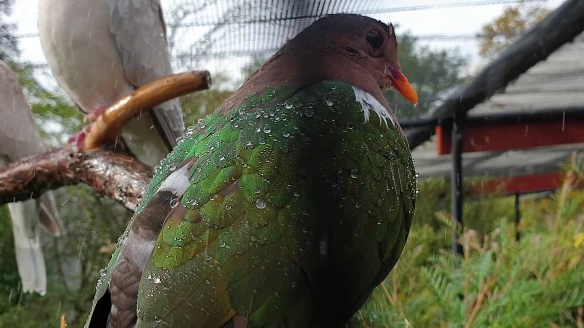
**Question:** Find the depth of the spot at pixel x=335, y=282. (Unit: m)
**Answer:** 1.62 m

**Question:** I'm wondering how far the black metal pole near x=457, y=181 is from the spot at pixel x=395, y=173. (Unit: m)
**Answer:** 3.09 m

**Question:** Is the black metal pole near x=457, y=181 nearer to the camera than the spot at pixel x=58, y=16, or the other way round?
**Answer:** The spot at pixel x=58, y=16

**Question:** camera to the spot at pixel x=439, y=200 longer than camera to the spot at pixel x=395, y=173?
**Answer:** Yes

**Question:** how far apart the spot at pixel x=439, y=200 and the spot at pixel x=335, y=282
(Unit: m)
**Answer:** 4.53 m

